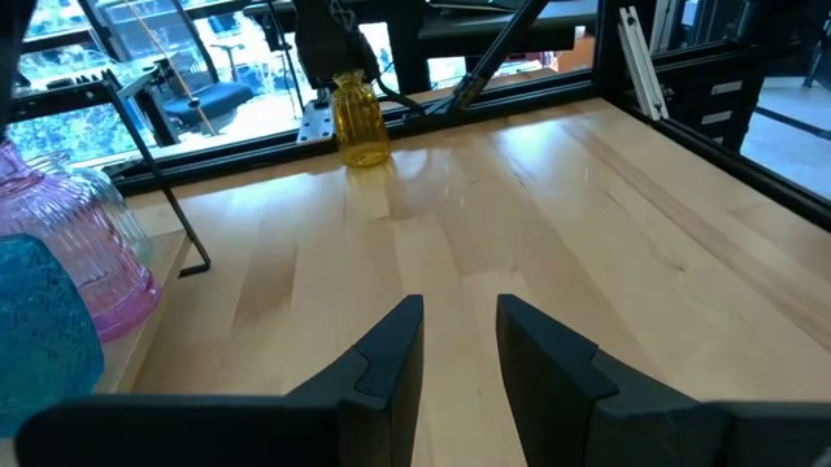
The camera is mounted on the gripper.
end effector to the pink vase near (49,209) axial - 5 inches.
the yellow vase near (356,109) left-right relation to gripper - Left.
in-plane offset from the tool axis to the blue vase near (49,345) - 8 inches to the left, 3 inches down.
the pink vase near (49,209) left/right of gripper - Left.
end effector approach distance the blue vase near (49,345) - 3 inches.
